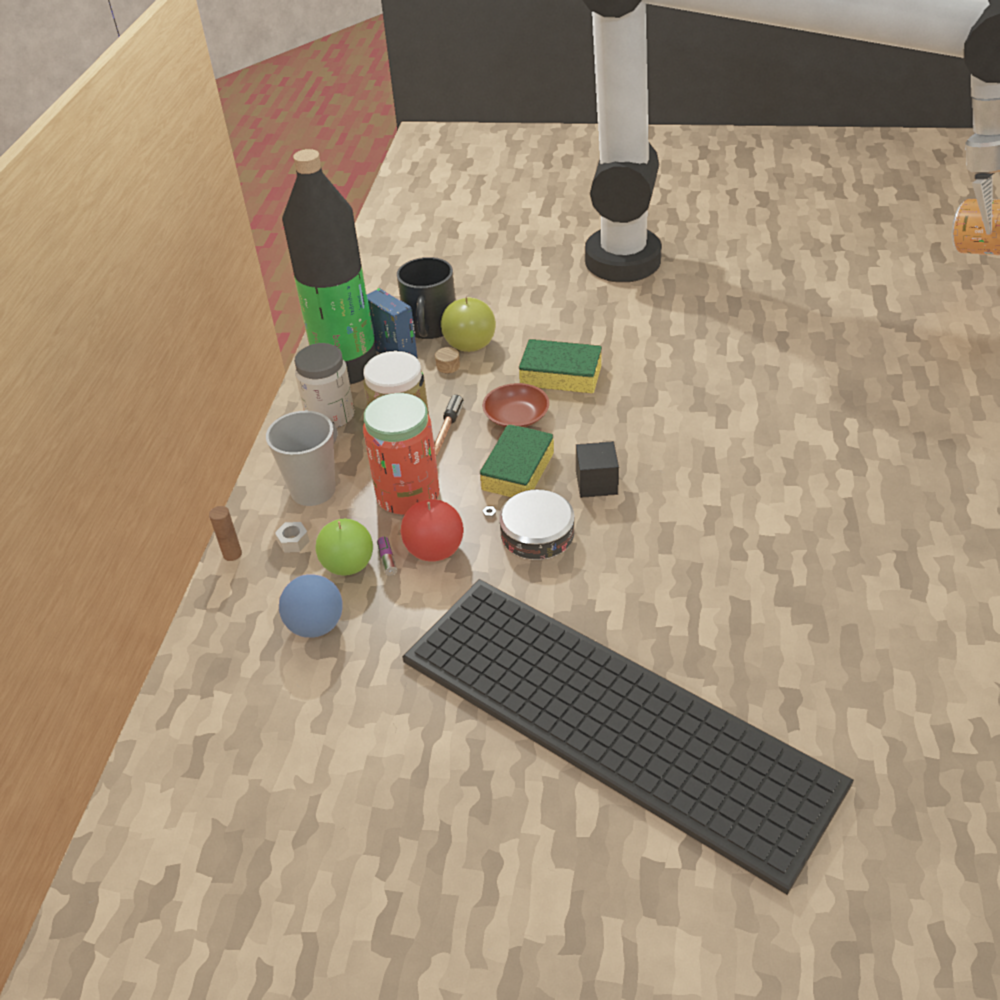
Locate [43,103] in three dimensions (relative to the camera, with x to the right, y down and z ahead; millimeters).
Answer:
(-1592, -1382, 3791)

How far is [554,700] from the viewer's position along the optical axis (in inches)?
41.94

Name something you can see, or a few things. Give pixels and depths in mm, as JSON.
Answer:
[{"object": "sponge", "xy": [516, 461], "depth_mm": 1298}, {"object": "cube", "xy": [597, 469], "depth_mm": 1262}]

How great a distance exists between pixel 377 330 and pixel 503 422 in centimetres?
24.0

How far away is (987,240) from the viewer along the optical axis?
57.97 inches

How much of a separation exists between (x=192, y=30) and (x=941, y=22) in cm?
128.8

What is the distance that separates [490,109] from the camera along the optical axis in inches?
79.10

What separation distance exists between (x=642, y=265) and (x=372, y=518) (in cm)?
60.2

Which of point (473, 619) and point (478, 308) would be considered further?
point (478, 308)

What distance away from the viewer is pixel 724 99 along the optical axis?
6.346 feet

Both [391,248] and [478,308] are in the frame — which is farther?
[391,248]

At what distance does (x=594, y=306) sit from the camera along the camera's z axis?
5.176 feet

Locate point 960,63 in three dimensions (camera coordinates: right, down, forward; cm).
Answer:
(77.7, -73.7, 183.5)

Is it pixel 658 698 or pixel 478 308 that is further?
pixel 478 308

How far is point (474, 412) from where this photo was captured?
1.418m

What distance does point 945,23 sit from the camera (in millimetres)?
1331

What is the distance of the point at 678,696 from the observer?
41.76 inches

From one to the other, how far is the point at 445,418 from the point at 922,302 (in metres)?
0.707
